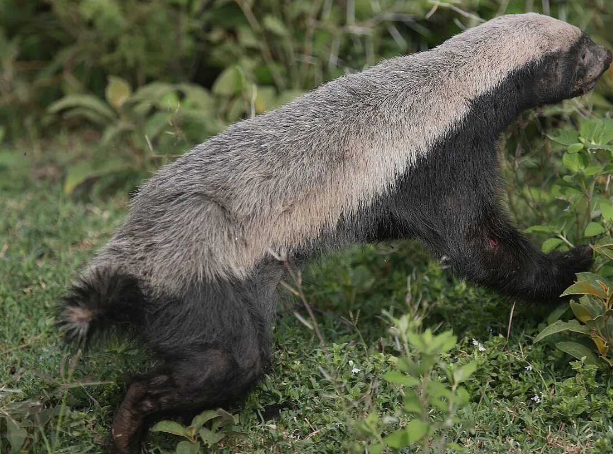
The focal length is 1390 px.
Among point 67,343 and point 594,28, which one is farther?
point 594,28

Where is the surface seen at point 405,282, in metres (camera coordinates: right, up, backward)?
(0.64, -0.36, -9.05)

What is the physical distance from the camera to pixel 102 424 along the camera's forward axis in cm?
675

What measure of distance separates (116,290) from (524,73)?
8.66 feet

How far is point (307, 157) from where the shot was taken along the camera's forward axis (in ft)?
21.8

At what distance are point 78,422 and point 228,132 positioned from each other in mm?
1681

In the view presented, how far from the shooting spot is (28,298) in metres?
8.70

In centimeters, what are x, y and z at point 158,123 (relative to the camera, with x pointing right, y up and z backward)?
(-120, 84, -1130)

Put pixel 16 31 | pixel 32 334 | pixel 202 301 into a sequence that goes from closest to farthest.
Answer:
1. pixel 202 301
2. pixel 32 334
3. pixel 16 31

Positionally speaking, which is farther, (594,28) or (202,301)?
(594,28)

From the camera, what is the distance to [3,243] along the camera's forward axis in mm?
10055

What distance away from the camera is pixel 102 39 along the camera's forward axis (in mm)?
13633

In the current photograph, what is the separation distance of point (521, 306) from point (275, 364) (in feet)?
5.32

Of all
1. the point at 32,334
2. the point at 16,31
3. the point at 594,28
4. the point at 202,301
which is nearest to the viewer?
the point at 202,301

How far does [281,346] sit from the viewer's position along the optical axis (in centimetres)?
780

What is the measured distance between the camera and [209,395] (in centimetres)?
603

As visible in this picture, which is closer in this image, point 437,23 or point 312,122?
point 312,122

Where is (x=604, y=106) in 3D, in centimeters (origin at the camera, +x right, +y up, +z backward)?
(232, 94, -1082)

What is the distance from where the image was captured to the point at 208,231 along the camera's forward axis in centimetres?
625

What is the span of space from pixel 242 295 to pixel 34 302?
2.72 meters

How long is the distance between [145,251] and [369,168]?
1.18 m

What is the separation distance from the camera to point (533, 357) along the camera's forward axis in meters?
7.31

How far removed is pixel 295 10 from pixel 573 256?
536 cm
